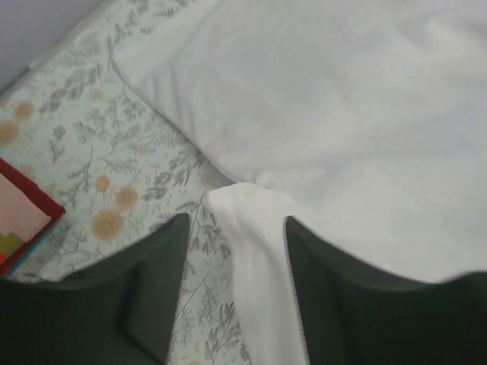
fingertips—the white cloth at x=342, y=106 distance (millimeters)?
221
